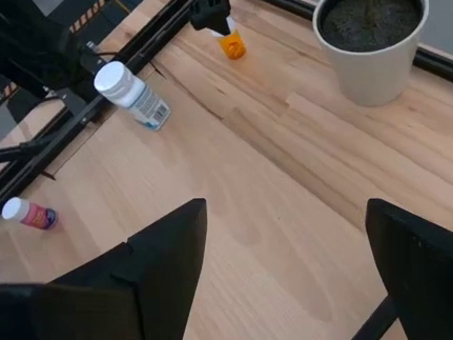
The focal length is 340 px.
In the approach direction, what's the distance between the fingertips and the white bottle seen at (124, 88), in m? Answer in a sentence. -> Counting only the direction the gripper points, the white bottle seen at (124, 88) is ahead of the jaw tips by 0.272 meters.
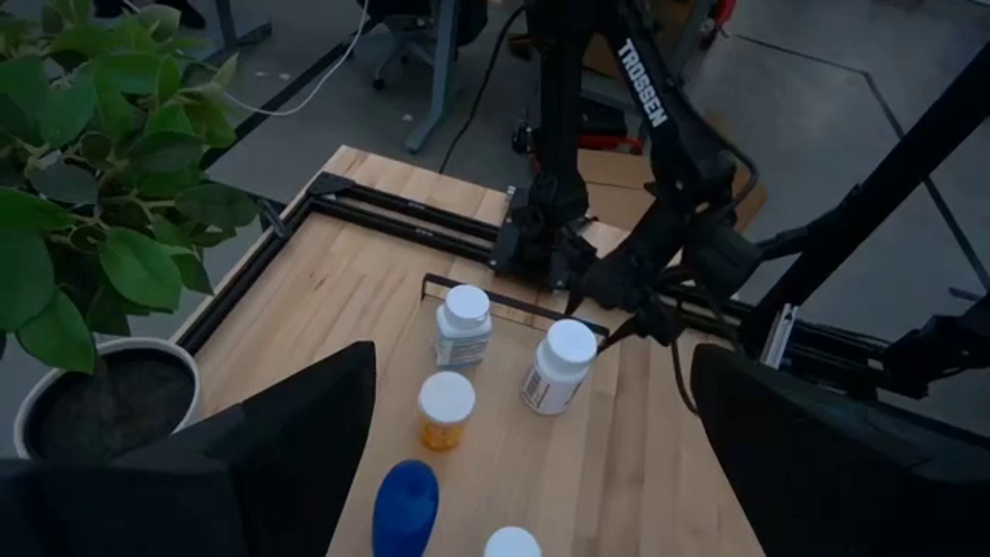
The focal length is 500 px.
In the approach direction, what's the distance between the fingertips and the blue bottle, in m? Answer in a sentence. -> Counting only the direction the gripper points, the blue bottle is ahead of the jaw tips by 0.156 meters.
